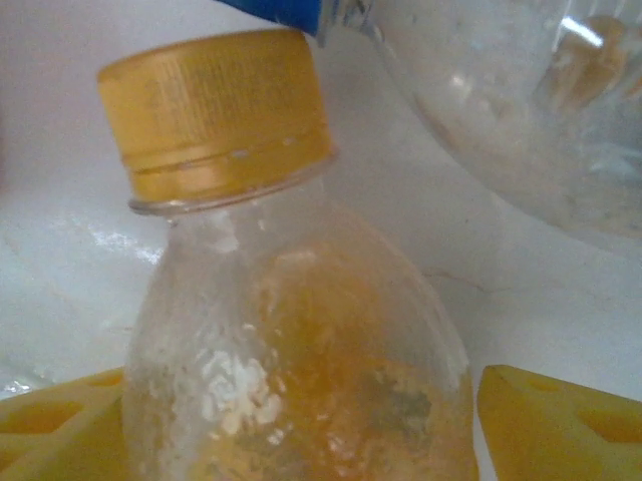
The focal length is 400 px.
Operator: What's the straight-line gap from fingertip to the orange-capped bottle @ (301, 301) in centimetres? Round it.
Robot: About 4 cm straight-line.
